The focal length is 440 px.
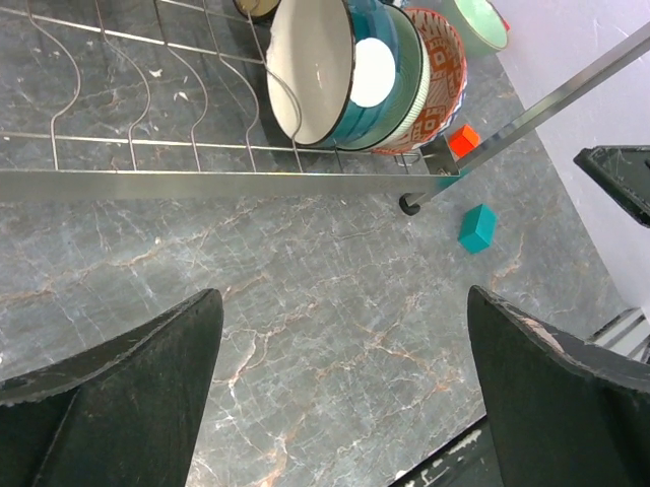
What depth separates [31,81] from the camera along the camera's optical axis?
29.2 cm

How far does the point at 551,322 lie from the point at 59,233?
0.50 metres

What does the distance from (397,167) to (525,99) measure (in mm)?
427

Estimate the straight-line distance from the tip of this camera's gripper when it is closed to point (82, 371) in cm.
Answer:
8.3

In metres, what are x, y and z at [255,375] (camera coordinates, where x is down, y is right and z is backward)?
(0.088, -0.046, -0.294)

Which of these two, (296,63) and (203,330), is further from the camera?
(296,63)

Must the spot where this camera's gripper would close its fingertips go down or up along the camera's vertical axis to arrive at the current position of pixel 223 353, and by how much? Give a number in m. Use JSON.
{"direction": "down", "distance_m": 0.053}

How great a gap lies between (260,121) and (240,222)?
0.341 ft

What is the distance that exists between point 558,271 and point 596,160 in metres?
0.30

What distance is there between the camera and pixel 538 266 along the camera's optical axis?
54.2cm

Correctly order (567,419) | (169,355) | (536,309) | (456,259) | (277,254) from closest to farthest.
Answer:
(567,419) < (169,355) < (277,254) < (456,259) < (536,309)

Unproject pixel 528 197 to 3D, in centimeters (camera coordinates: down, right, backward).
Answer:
(-6.5, 28.6, -60.0)

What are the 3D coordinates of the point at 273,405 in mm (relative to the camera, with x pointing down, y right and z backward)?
(108, -34, -293)

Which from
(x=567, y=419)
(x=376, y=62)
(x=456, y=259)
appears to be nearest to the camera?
(x=567, y=419)

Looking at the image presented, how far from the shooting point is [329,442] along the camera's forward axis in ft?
0.99

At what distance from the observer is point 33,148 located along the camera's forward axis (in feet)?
0.91

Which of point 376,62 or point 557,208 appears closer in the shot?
point 376,62

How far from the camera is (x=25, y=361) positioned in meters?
0.23

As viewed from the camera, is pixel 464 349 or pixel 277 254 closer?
pixel 277 254

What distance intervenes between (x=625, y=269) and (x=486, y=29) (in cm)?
42.4

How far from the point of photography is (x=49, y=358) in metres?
0.24

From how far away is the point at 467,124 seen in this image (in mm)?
584

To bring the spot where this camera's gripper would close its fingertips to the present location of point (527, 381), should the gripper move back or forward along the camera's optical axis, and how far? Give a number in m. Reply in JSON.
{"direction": "back", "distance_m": 0.052}

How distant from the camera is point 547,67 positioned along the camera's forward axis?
27.83 inches

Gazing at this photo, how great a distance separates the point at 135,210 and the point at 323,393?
0.590 feet

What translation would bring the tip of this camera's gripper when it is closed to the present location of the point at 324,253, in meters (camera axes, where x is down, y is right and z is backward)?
(-0.011, -0.006, -0.216)

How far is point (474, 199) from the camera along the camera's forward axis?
520 millimetres
